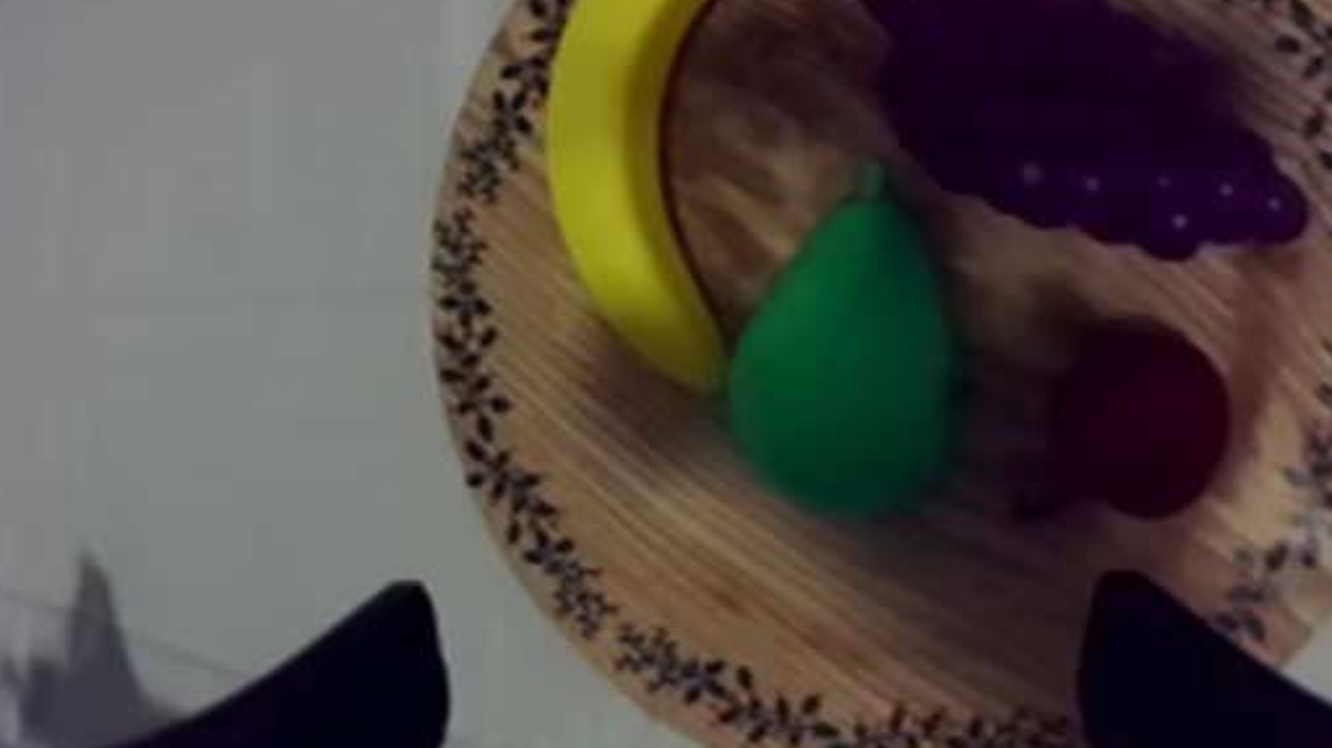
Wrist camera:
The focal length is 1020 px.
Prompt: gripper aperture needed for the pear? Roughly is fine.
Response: 6 cm

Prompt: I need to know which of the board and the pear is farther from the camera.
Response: The board

